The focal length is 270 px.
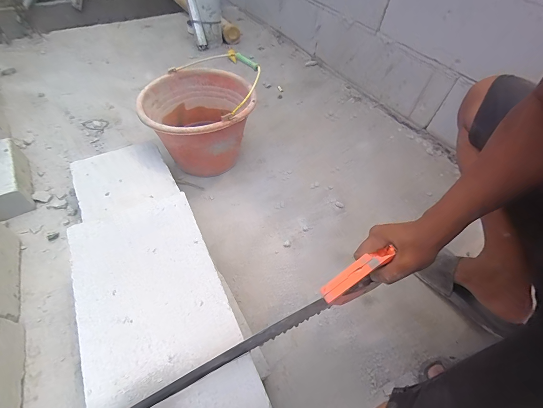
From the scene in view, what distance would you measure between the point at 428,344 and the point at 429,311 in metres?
0.068

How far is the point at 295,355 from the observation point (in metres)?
0.506

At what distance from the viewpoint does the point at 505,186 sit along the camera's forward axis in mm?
330

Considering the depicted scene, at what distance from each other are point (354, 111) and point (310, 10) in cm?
51.7

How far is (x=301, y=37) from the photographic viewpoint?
1242mm

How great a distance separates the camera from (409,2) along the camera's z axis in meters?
0.838

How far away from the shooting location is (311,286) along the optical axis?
0.589 meters

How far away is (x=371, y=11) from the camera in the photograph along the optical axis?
3.108 ft

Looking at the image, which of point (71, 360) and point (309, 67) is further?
point (309, 67)

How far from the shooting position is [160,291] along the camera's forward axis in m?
0.399

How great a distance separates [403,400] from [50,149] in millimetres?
1005

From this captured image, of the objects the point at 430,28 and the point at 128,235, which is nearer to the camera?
the point at 128,235

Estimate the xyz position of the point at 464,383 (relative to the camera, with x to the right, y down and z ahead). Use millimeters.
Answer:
(184, 171, 262)

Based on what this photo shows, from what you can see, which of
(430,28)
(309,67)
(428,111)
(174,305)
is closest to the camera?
(174,305)

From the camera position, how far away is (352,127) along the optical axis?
0.983m

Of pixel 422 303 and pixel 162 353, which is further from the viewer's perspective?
pixel 422 303

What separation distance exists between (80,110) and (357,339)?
1.064m

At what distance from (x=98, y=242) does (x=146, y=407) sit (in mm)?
251

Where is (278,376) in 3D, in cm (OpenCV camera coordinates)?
(1.1, 30.6, 48.4)

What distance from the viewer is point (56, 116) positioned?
879 mm

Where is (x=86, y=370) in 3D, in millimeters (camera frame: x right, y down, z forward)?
(-231, 207, 335)

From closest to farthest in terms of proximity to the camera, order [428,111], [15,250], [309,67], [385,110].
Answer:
[15,250] → [428,111] → [385,110] → [309,67]

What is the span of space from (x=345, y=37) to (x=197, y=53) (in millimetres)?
647
